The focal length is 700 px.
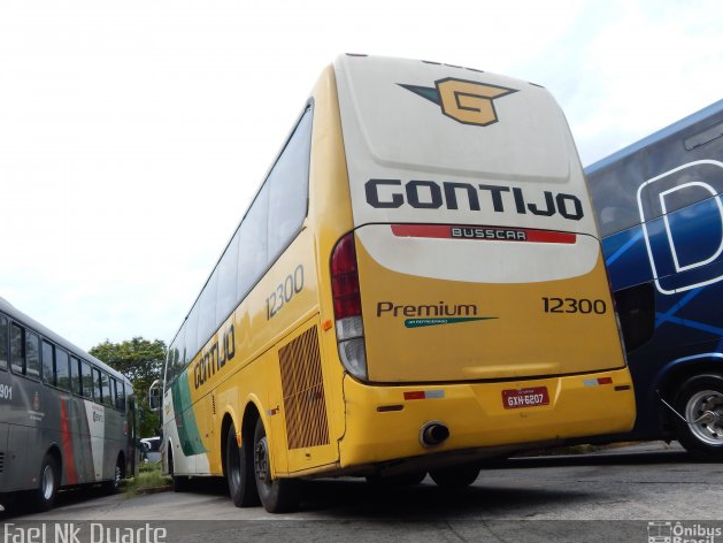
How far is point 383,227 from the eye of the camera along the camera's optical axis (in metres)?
5.01

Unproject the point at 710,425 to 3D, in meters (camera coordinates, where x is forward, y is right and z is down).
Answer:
(7.64, 3.81, 1.67)

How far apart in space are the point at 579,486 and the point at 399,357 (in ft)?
9.65

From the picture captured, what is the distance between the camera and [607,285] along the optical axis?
5643 millimetres

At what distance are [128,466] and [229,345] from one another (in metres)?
13.2

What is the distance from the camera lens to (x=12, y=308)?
1050 centimetres

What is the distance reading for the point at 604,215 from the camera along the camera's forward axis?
29.6 ft

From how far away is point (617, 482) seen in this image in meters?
6.60

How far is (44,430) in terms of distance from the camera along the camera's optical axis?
36.3ft

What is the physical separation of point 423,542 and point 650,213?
18.1 ft

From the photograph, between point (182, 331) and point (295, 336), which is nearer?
point (295, 336)

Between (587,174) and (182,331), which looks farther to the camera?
(182,331)

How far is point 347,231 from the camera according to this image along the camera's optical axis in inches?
195

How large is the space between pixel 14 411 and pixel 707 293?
8956mm

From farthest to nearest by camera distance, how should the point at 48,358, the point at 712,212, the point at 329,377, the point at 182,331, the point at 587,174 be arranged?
the point at 182,331 > the point at 48,358 > the point at 587,174 > the point at 712,212 > the point at 329,377

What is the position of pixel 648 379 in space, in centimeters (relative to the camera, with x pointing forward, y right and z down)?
(830, 340, 127)

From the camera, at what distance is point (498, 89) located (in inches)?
236

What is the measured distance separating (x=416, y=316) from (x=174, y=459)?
437 inches

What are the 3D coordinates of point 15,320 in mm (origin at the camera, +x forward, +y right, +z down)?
(10402, -5114, 722)

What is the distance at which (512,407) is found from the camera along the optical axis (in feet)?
16.3

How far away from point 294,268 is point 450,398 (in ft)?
5.76

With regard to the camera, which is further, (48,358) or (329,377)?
(48,358)

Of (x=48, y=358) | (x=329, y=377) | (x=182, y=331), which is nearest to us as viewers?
(x=329, y=377)
